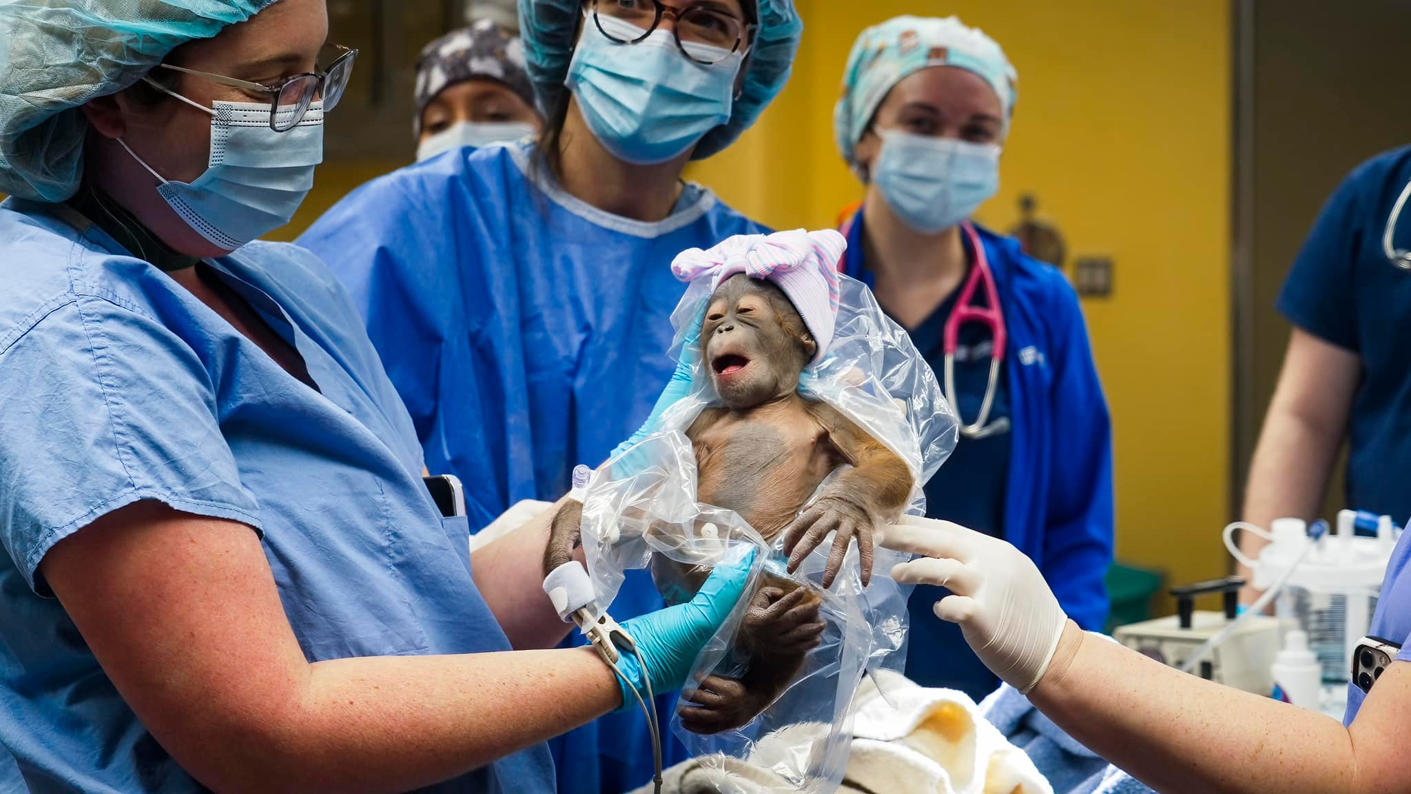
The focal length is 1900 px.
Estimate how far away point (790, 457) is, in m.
1.510
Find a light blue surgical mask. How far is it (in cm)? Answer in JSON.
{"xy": [246, 173], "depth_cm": 144.8}
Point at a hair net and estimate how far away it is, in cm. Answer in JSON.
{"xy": [909, 57], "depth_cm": 221.2}
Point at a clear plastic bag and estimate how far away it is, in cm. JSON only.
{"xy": [717, 535], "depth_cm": 148.9}
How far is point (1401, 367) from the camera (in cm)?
212.9
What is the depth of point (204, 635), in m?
1.303
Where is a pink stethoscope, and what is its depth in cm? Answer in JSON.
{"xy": [995, 328], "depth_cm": 218.1}
